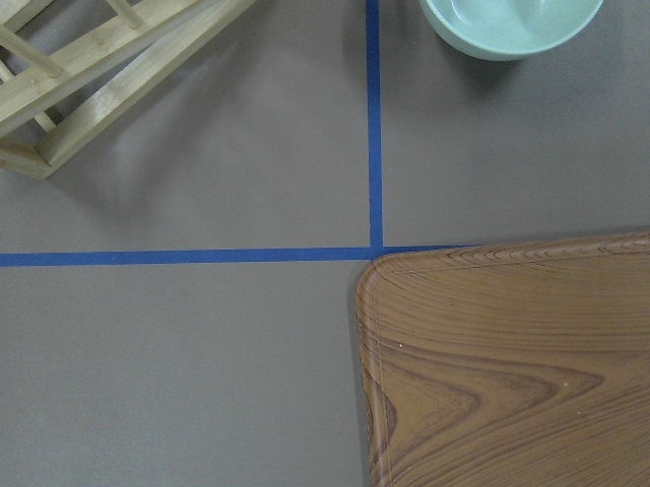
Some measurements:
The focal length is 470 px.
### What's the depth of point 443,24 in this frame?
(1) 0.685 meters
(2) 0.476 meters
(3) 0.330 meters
3

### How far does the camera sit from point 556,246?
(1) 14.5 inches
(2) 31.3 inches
1

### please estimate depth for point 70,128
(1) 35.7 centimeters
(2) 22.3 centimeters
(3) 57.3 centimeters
1

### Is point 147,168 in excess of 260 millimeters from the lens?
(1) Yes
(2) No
1

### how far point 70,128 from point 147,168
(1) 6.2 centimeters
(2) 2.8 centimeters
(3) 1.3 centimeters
1

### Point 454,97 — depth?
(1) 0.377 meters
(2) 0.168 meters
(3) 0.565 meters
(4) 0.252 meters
1

